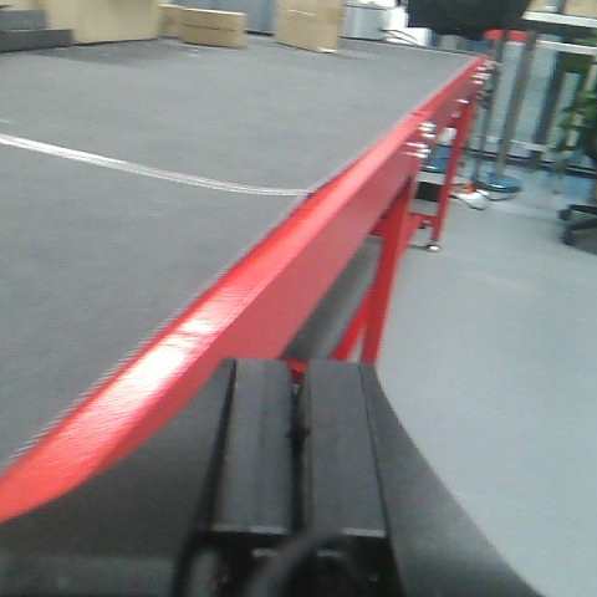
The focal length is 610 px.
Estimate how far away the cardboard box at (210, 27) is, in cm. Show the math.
True size ≈ 20.6 cm
Edge pixels: (182, 25), (245, 30)
Size in pixels = √((245 - 182)² + (30 - 25)²) = 63 px
Distance = focal length · true size / size in pixels = 610 · 20.6 / 63 = 199.5 cm
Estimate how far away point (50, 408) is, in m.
0.298
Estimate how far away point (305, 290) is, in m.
0.509
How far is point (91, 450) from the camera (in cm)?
27.1
